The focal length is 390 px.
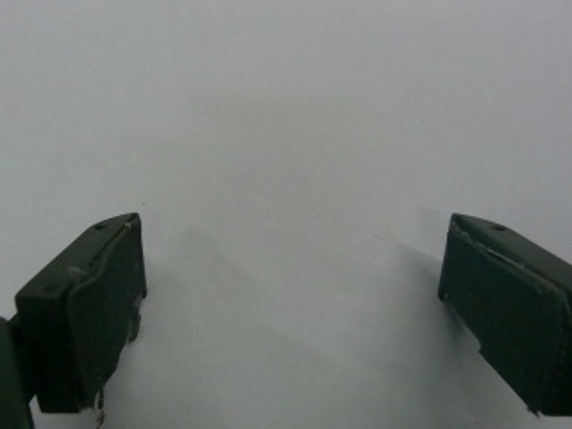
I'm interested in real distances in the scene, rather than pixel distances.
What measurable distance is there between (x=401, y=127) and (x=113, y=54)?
11.1cm

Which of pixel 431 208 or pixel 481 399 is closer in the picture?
pixel 481 399

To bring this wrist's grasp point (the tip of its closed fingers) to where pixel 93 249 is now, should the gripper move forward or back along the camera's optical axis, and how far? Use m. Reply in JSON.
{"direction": "back", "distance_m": 0.042}

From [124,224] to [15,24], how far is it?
0.128 m

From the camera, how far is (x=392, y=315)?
110mm

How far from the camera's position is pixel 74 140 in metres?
0.114

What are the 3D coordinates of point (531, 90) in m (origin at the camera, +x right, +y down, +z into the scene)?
(0.094, -0.048, 0.154)

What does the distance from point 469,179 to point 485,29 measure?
3.11 inches

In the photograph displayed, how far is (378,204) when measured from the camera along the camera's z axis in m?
0.125

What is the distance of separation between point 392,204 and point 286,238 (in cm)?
3.6

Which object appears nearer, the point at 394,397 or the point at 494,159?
the point at 394,397

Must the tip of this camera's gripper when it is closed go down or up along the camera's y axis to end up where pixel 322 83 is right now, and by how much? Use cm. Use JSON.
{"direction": "up", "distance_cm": 5.3}

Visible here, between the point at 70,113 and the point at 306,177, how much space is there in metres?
0.079

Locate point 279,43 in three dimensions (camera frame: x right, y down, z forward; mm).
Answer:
(-3, -66, 150)

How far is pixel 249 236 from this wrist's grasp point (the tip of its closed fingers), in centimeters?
1.3

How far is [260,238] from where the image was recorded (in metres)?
0.116

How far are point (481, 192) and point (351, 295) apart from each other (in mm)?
58

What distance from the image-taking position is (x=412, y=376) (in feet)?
0.339

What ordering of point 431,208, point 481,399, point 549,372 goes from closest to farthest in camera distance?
1. point 549,372
2. point 481,399
3. point 431,208

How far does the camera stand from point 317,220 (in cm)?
12.0

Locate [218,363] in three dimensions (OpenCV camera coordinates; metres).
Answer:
(-0.017, 0.039, 0.100)

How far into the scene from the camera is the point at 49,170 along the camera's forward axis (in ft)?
0.348

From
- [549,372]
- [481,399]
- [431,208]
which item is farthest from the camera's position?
[431,208]

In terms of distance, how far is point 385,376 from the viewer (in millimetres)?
103

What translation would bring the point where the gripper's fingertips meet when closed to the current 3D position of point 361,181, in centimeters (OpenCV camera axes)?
(2.3, -1.7, 1.5)

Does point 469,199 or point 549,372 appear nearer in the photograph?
point 549,372

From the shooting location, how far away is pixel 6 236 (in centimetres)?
10.0
